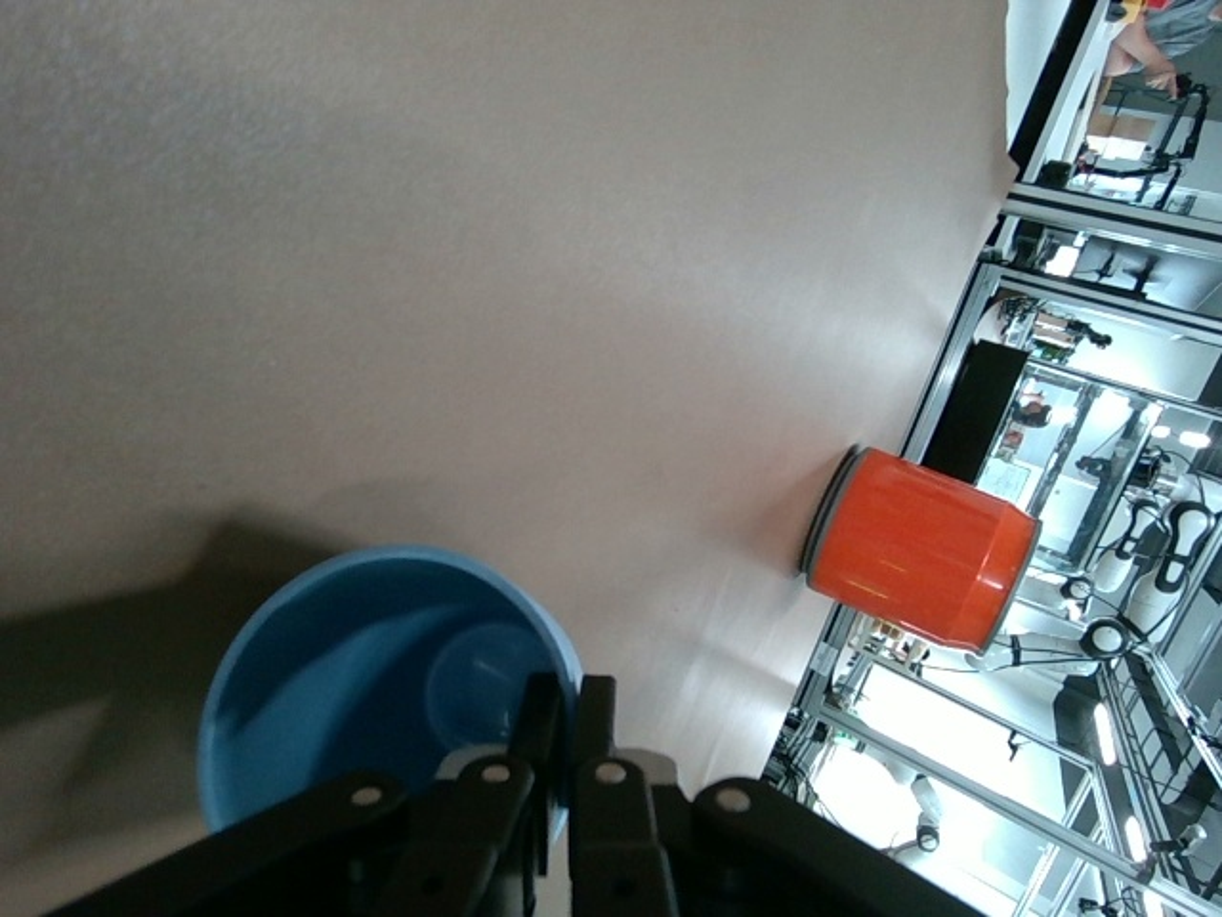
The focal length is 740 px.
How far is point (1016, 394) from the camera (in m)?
1.689
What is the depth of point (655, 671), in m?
0.500
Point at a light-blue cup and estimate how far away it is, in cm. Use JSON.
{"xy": [392, 658], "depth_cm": 19.6}
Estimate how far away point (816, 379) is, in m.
0.576
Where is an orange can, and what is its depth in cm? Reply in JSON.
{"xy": [909, 545], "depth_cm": 75.4}
